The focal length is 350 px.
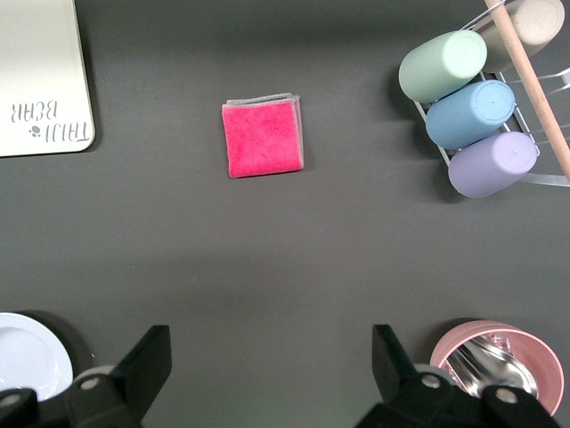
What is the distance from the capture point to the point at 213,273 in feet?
2.014

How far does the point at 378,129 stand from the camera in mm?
553

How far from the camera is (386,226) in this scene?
1.905 feet

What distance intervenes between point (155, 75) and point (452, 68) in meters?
0.442

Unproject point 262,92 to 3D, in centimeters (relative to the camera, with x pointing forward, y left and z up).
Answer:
(55.3, 4.1, 19.8)

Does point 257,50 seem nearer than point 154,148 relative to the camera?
Yes

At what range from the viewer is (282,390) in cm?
64.8

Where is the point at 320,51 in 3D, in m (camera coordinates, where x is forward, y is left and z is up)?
(0.537, -0.051, 0.257)

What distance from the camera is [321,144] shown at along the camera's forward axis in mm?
562

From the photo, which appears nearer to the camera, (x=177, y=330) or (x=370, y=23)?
(x=370, y=23)

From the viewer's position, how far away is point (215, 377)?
2.134 feet

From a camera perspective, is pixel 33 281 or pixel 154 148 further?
pixel 33 281

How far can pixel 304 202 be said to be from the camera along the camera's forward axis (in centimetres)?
58.2

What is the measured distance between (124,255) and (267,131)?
0.340m

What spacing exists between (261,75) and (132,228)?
1.131ft

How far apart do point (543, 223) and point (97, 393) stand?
0.668 meters

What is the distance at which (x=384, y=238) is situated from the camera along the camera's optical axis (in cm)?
58.4

